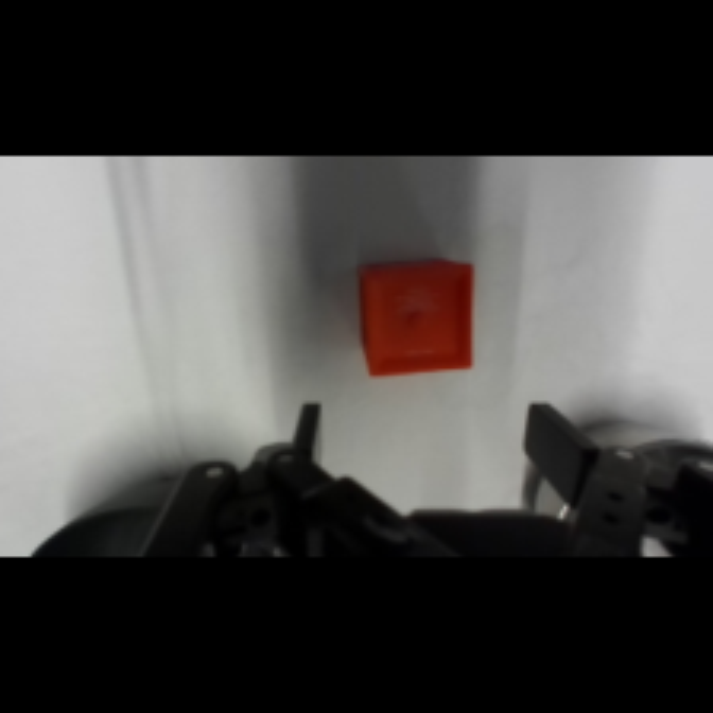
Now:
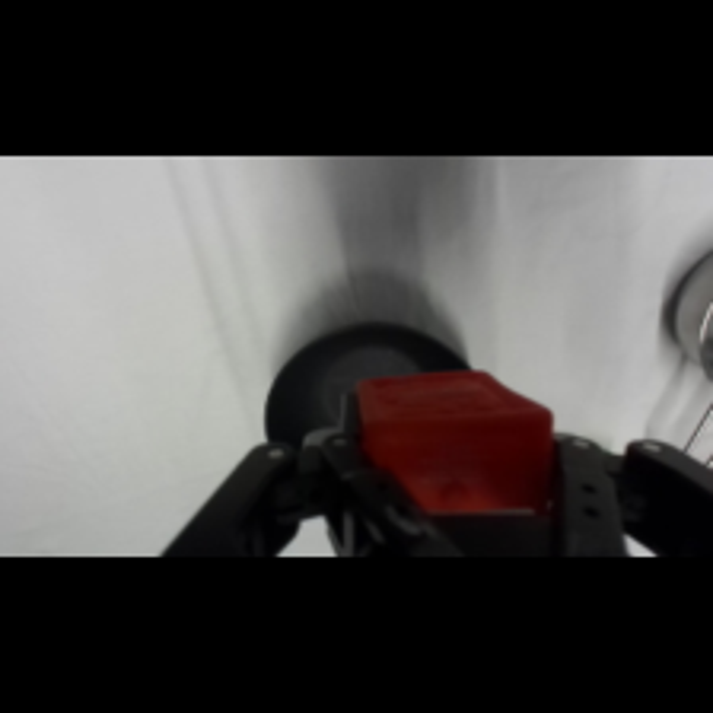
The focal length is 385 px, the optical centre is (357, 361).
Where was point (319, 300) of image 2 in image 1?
[134, 441]
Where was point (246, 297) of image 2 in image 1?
[37, 428]
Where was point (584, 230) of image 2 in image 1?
[445, 399]
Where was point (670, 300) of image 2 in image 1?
[531, 480]
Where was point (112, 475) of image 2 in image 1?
out of view
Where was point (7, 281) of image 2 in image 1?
out of view
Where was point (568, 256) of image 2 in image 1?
[428, 423]
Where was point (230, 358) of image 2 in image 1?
[11, 497]
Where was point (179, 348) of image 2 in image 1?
out of view
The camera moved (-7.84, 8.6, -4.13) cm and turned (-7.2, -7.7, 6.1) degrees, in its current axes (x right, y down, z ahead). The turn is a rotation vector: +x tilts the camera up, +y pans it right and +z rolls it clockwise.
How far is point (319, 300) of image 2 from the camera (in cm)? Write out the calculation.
In image 1: (134, 441)
Lens distortion: small
With the camera's turn undone = (134, 441) rotated by (7.2, 7.7, -6.1) degrees = (208, 407)
Parallax in x = 208 − 319 = -111 px
Pixels from centre = 208 − 357 = -149 px
Depth = (focal length × move right − pixels from centre × move ahead) ÷ parallax = (385 × (-7.84) − (-149) × (-4.13)) ÷ (-111) = (-3018.4 − 615.37) ÷ (-111) = -3633.77 ÷ (-111) = 32.7 cm
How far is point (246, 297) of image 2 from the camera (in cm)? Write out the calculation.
In image 1: (37, 428)
Lens distortion: small
With the camera's turn undone = (37, 428) rotated by (7.2, 7.7, -6.1) degrees = (126, 402)
Parallax in x = 126 − 246 = -120 px
Pixels from centre = 126 − 357 = -231 px
Depth = (focal length × move right − pixels from centre × move ahead) ÷ parallax = (385 × (-7.84) − (-231) × (-4.13)) ÷ (-120) = (-3018.4 − 954.03) ÷ (-120) = -3972.43 ÷ (-120) = 33.1 cm
